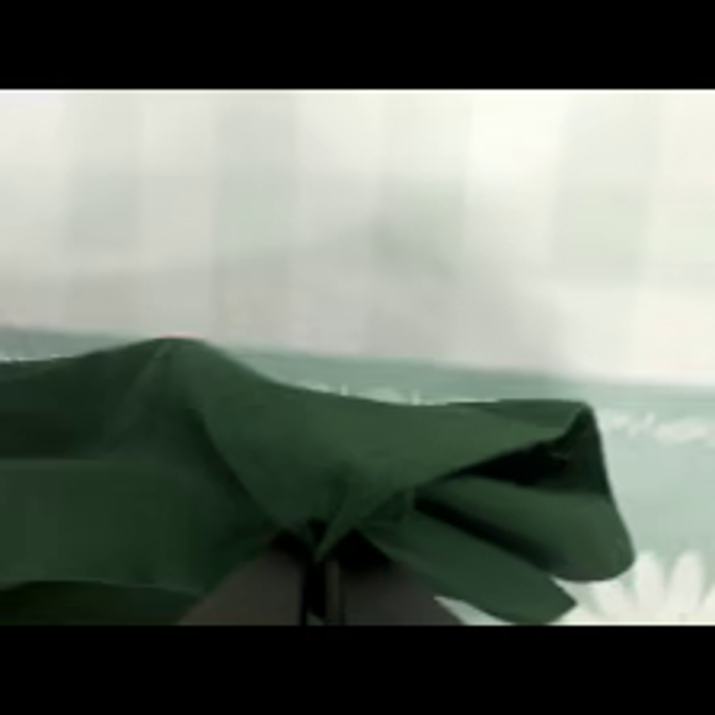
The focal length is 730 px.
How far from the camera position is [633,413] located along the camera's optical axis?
334 mm

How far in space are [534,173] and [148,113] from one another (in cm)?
18.5

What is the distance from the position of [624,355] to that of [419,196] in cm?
11.8

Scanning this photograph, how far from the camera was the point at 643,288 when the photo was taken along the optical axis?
32.5 cm

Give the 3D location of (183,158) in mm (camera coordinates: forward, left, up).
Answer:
(356, 62, 118)

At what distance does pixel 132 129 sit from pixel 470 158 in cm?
16.3

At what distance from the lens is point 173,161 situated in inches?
14.09

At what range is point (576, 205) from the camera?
325mm

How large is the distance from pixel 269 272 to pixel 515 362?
125mm

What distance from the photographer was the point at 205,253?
363mm

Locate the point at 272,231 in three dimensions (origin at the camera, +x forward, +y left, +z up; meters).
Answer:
(0.355, 0.018, 0.081)

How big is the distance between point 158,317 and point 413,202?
13.9 cm

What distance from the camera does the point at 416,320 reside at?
0.348 meters

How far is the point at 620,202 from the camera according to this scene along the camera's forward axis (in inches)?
12.63

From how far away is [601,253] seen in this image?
0.326m

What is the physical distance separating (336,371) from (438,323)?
0.054 metres

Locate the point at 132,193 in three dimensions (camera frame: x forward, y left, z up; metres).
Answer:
(0.365, 0.089, 0.103)

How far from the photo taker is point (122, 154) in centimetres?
36.2
